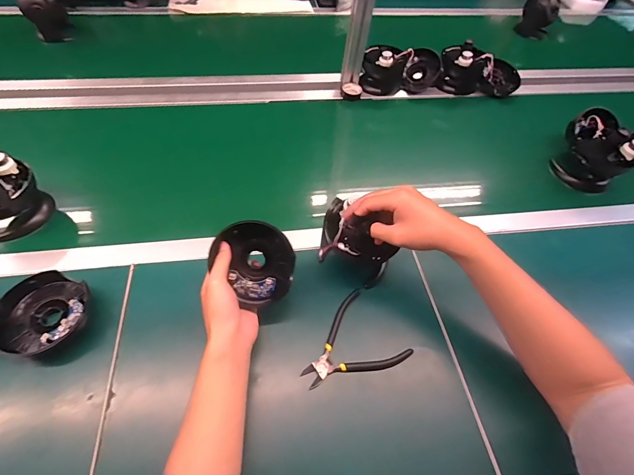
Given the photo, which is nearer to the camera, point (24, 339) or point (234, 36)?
point (24, 339)

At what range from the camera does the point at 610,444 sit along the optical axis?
312 millimetres

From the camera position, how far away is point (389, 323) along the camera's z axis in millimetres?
491

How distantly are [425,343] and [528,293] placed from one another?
14.9cm

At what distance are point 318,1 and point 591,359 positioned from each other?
1262 millimetres

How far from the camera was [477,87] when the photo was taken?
0.846 metres

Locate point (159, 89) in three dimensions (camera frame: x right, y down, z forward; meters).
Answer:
(-0.390, -0.368, 0.772)

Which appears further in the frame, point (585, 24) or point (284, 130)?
point (585, 24)

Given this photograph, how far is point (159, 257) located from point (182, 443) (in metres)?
0.291

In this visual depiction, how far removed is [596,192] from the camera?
67.1 cm

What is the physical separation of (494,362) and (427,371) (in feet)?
0.405

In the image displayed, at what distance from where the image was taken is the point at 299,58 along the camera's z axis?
1252 mm

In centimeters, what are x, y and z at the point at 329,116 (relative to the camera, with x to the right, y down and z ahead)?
(3.2, -33.4, 87.9)

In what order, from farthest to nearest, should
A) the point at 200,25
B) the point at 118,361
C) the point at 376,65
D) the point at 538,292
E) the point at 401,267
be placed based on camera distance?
the point at 200,25 → the point at 376,65 → the point at 401,267 → the point at 118,361 → the point at 538,292

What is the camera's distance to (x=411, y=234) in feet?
1.332

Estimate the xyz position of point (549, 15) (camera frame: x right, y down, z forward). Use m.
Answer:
(0.718, -0.689, 0.999)

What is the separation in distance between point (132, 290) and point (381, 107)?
0.753 metres

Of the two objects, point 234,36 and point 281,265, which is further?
point 234,36

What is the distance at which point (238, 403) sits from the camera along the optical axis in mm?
371

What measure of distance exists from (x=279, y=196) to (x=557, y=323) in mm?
709

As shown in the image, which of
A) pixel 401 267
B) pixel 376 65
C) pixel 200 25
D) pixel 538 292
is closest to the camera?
pixel 538 292

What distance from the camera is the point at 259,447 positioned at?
1.310ft

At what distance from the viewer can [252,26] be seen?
3.849 ft
